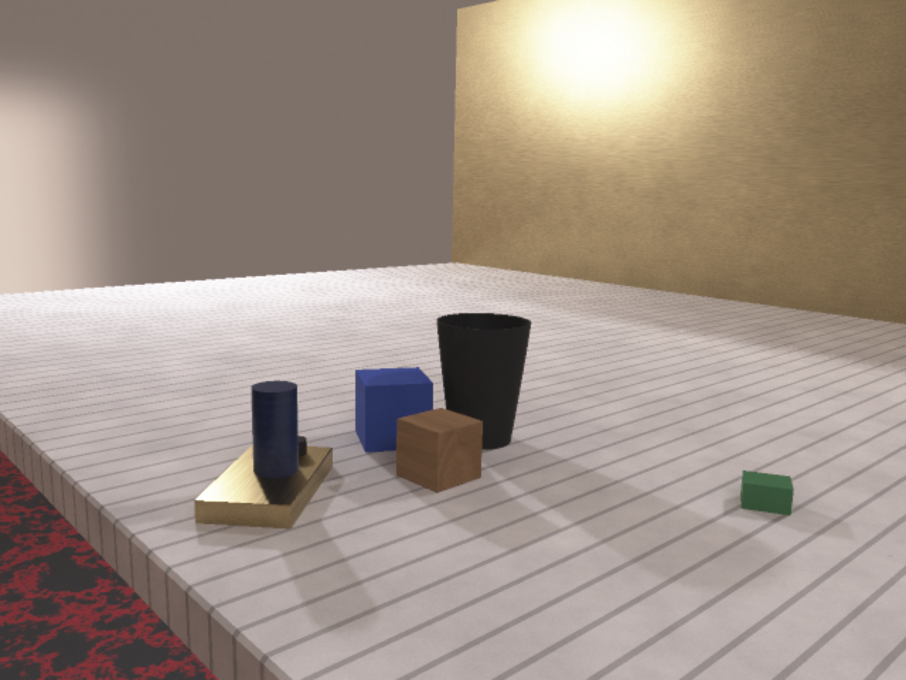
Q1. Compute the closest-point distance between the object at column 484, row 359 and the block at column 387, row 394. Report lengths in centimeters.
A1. 0.9

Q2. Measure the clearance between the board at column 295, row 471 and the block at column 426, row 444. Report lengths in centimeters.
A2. 4.0

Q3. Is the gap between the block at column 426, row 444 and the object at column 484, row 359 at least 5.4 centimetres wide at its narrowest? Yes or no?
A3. No.

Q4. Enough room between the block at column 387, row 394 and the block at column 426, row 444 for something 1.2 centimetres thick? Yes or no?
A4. Yes.

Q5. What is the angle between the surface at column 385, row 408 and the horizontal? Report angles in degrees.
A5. 90

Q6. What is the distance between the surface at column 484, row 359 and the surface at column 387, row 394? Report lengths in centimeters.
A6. 6.5

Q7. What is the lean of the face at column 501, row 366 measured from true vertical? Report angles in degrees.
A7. 7

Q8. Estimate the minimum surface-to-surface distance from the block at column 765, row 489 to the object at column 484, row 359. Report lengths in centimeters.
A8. 14.2

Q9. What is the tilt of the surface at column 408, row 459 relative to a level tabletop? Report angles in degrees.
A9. 90

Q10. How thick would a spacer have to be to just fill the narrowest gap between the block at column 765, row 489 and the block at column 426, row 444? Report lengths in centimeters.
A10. 14.2

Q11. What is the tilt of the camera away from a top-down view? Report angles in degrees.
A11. 78

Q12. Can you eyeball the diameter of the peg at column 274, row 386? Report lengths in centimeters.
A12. 2.4

